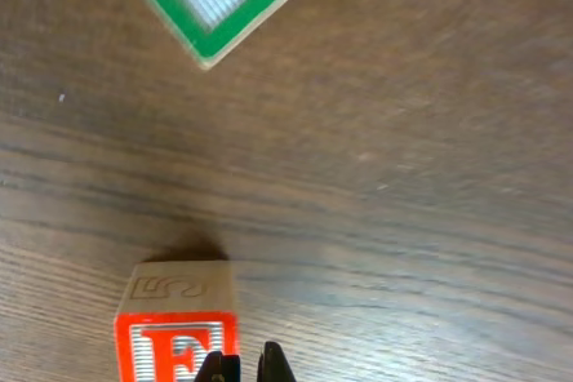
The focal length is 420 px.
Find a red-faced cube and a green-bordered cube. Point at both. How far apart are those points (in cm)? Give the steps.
Red-faced cube: at (176, 321), depth ≈ 10.2 cm
Green-bordered cube: at (213, 18), depth ≈ 8.2 cm
Difference across the image ≈ 6.5 cm
Depth difference = 10.2 − 8.2 = 2.0 cm
Distance = √(difference across the image² + depth difference²) = √(6.5² + 2.0²) = 6.8 cm
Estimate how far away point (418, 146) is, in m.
0.12
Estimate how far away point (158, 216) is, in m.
0.13
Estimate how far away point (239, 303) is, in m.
0.14
